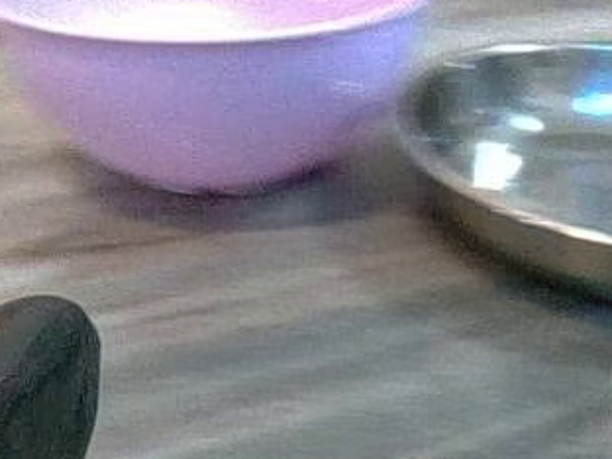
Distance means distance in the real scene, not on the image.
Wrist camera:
Q1. Straight-line distance, the point at (14, 28) to the point at (452, 244)? A rough figure will do.
A1. 135 millimetres

Q2. Straight-line distance, the point at (544, 385) to the point at (81, 444)? A rough figure will do.
A2. 122 millimetres

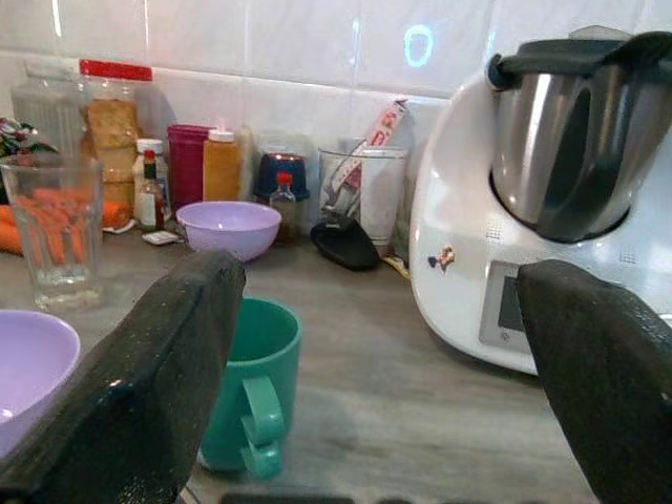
Q3. Straight-line distance, the point at (457, 249) to the point at (74, 131)? A rough figure will do.
A3. 638 millimetres

Q4. Straight-line distance, the point at (505, 34) to the point at (324, 291)? A rough figure will do.
A4. 459 millimetres

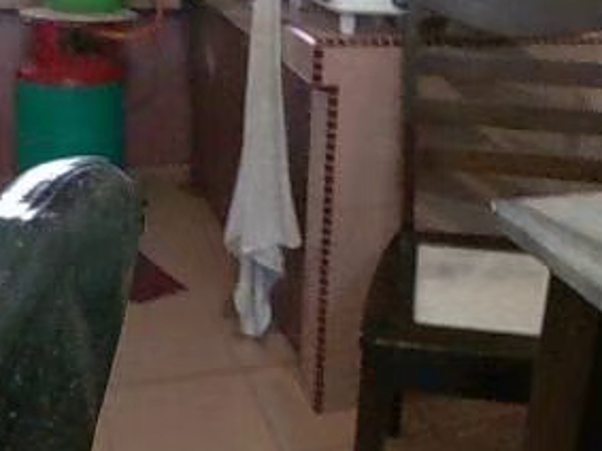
Q5. Straight-line distance, the point at (573, 271) to the point at (52, 311)? A rough figure will do.
A5. 547 millimetres

Q6. Straight-line distance, the point at (277, 18) to the point at (377, 420)? A rough figure will do.
A6. 695 millimetres

